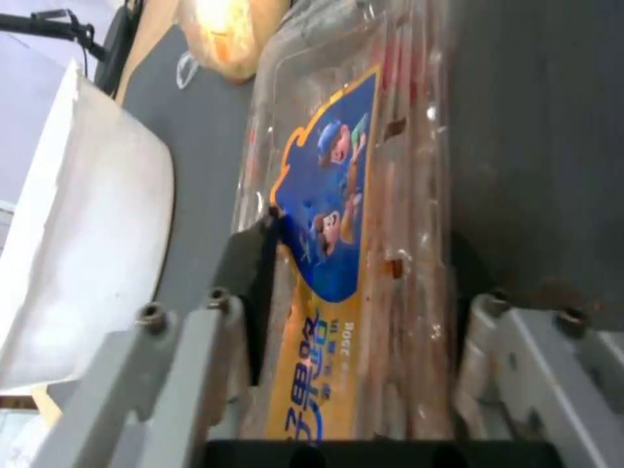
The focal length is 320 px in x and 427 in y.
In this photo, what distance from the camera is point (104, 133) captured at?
24.4cm

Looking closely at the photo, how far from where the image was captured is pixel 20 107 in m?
0.84

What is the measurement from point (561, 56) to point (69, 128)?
276 mm

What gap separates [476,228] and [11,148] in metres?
1.10

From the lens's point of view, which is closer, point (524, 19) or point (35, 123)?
point (524, 19)

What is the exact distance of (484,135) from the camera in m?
0.12

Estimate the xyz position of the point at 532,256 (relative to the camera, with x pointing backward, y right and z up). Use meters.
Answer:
(-0.103, 0.071, -0.005)

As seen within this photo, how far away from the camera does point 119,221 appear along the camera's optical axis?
239 millimetres

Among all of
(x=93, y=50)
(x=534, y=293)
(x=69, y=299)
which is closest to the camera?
(x=534, y=293)

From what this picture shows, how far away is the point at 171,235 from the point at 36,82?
94.3 centimetres

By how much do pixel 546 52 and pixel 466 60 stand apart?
2.8 cm

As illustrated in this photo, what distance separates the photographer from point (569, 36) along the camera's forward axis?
107 millimetres

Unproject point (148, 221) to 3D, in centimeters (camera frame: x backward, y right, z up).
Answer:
(-25.8, -13.6, 0.9)

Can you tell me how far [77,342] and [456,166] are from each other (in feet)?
0.87

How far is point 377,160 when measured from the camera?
0.377ft

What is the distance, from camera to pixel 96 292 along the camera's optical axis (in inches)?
9.13

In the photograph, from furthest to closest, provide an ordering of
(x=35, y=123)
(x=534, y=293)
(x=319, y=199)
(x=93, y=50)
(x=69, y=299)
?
1. (x=35, y=123)
2. (x=93, y=50)
3. (x=69, y=299)
4. (x=319, y=199)
5. (x=534, y=293)

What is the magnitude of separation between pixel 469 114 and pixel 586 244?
0.05m

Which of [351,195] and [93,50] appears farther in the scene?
[93,50]

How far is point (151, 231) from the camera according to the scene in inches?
10.22

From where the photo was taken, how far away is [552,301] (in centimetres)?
9.7

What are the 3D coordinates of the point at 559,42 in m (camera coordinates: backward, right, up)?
(-0.108, 0.085, 0.050)

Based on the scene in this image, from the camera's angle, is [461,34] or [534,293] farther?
[461,34]
